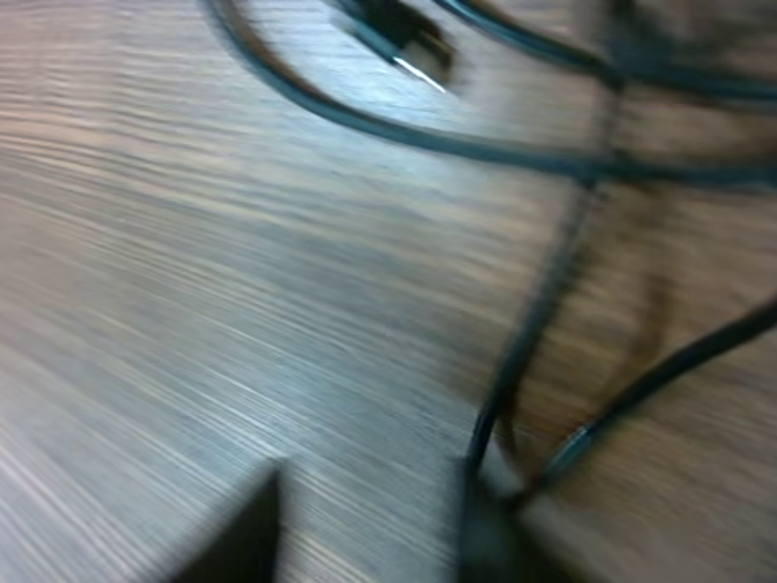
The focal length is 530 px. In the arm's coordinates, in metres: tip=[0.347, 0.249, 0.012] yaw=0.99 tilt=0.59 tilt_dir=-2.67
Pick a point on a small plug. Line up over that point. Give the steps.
Small plug: at (389, 25)
Going straight down, the gripper lands at: (431, 437)
Gap right in the image ≈ -0.010 m
Gap up in the image ≈ 0.086 m
Image right, in the arm's axes = (cos(yaw), sin(yaw)) = (cos(0.99), sin(0.99)) = (0.549, 0.836)
Image up, in the arm's axes = (-sin(yaw), cos(yaw)) = (-0.836, 0.549)
Move = gap right × image right + gap up × image up = -0.010 × (0.549, 0.836) + 0.086 × (-0.836, 0.549) = (-0.077, 0.039) m
New position = tip + move = (0.347, 0.249) + (-0.077, 0.039) = (0.270, 0.288) m
Distance to move = √((-0.077)² + 0.039²) = 0.086 m
Lined up before the move (within 0.02 m)? 0.086 ≥ 0.02, so no
